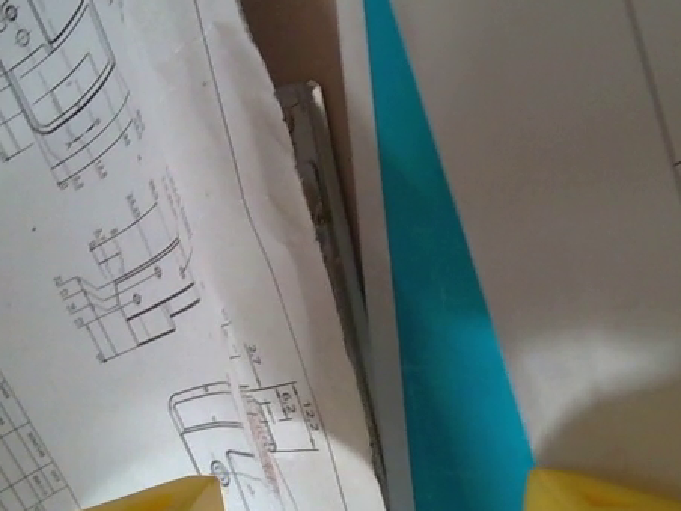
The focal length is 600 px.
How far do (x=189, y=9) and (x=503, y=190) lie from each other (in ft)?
0.204

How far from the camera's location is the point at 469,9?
0.282 feet

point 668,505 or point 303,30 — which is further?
point 303,30

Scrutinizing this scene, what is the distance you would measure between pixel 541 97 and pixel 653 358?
0.039 metres

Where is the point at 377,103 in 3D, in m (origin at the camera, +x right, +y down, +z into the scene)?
(0.006, -0.025, 0.101)

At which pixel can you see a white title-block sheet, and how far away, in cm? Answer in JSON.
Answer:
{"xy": [630, 97], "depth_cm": 7.4}

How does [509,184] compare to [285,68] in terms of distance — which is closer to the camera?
[509,184]

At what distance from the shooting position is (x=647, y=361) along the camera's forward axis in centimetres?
8.0

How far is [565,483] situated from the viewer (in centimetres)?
7.9

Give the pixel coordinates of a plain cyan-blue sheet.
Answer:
(442, 354)

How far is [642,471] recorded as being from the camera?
3.31 inches

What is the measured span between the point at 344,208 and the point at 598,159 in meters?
0.047

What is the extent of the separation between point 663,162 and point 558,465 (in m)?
0.050

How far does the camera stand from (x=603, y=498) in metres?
0.076

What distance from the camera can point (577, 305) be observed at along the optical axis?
85 millimetres

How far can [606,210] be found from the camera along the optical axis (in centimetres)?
7.9

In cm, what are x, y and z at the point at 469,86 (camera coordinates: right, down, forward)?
(1.9, -2.5, 8.9)

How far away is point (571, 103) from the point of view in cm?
7.9
